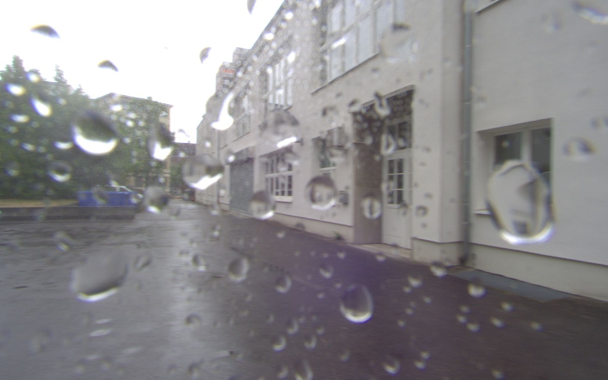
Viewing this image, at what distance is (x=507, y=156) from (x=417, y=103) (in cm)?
516

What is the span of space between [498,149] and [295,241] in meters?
5.50

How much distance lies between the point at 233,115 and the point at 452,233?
1981 centimetres

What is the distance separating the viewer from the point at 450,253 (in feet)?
22.4

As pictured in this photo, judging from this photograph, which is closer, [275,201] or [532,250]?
[532,250]

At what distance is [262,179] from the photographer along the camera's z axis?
18111 mm

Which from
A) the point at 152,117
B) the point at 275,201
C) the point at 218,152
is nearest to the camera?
the point at 275,201

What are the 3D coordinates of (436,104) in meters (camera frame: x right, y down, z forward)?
(2.56, -1.58, 6.82)

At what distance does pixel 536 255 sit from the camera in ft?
18.7

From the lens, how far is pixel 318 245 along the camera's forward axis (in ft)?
31.2

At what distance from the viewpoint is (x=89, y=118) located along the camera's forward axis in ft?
74.8

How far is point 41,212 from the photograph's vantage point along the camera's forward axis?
47.8ft

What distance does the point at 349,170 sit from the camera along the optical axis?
972 cm

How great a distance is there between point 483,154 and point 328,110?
5248 millimetres

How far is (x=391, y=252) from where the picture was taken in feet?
27.7

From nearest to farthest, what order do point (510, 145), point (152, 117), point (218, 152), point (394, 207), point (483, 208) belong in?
point (483, 208)
point (394, 207)
point (510, 145)
point (218, 152)
point (152, 117)

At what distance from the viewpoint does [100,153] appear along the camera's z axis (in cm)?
2361

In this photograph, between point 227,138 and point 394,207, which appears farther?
point 227,138

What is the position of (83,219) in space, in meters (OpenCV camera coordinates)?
(-9.45, 1.24, 14.71)

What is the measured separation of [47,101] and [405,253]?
86.6 feet

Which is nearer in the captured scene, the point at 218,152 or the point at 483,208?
the point at 483,208

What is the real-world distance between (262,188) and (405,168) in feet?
30.6

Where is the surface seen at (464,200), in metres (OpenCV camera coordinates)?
(3.10, 0.20, 6.89)
